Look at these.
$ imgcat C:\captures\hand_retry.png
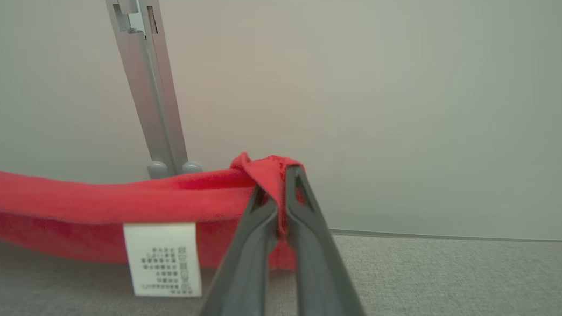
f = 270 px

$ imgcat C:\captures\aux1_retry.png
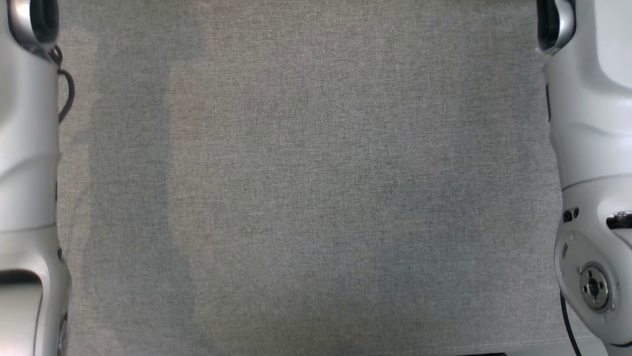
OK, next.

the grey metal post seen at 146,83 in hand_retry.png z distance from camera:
41.5 centimeters
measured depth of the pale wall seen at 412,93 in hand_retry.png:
41.0 centimeters
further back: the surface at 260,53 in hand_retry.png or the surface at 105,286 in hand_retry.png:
The surface at 260,53 in hand_retry.png
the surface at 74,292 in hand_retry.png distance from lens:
17.8 centimeters
